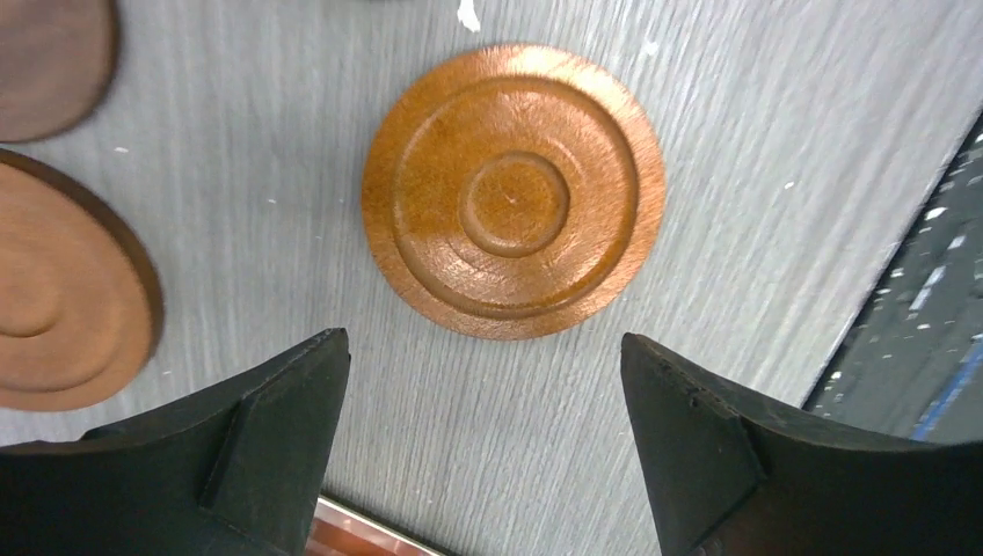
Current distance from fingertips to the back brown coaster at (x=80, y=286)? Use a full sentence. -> The Euclidean distance from the gripper fingertips to the back brown coaster at (x=80, y=286) is 6.3 inches.
